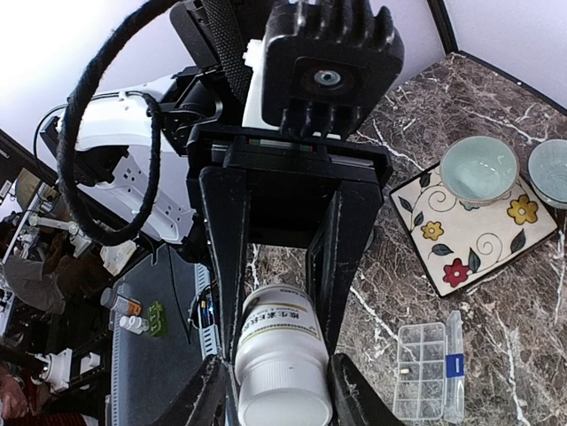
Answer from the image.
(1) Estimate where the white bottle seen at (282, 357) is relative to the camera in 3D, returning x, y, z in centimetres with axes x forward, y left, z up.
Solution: (8.3, -0.2, -4.2)
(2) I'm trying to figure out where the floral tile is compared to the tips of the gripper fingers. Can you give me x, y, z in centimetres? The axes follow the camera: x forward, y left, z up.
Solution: (28.4, -27.0, 1.2)
